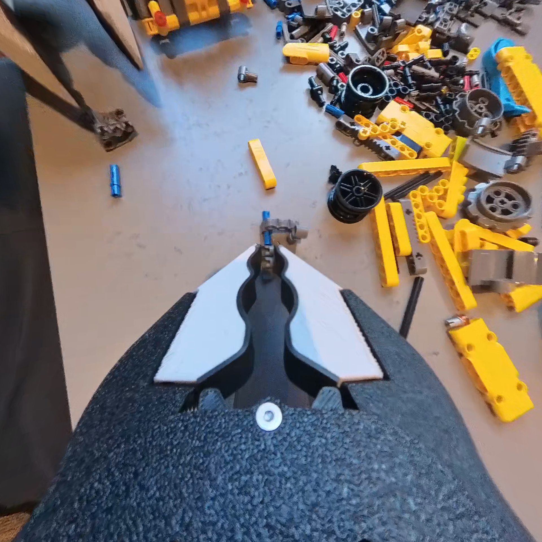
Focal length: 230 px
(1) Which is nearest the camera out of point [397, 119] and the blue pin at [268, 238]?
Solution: blue pin at [268, 238]
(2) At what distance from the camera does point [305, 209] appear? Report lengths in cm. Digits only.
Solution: 16.4
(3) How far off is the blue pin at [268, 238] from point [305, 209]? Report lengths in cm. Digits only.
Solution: 3.9
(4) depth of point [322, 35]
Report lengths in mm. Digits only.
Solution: 194
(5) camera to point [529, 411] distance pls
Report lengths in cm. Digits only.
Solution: 14.3
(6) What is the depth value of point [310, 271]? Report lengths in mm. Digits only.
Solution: 110
